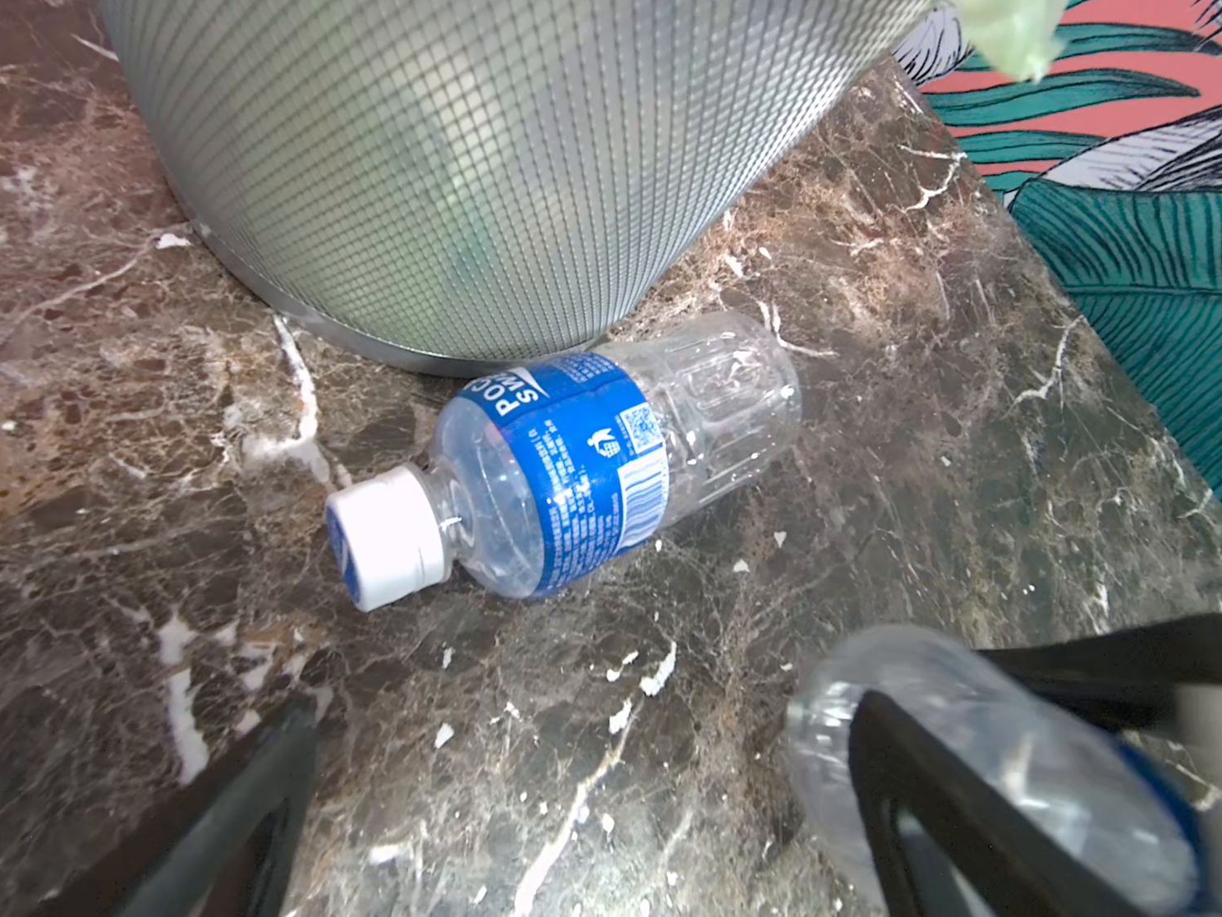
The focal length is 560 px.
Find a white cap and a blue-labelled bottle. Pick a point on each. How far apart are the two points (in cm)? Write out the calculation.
White cap: pixel (384, 535), depth ≈ 13.5 cm
Blue-labelled bottle: pixel (587, 446), depth ≈ 15.0 cm
Offset in the image plane ≈ 5.3 cm
Depth offset = 15.0 - 13.5 = 1.5 cm
Total distance = √(offset in the image plane² + depth offset²) = √(5.3² + 1.5²) = 5.5 cm
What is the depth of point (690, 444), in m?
0.174
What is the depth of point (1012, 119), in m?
0.560
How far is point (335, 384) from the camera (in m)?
0.194
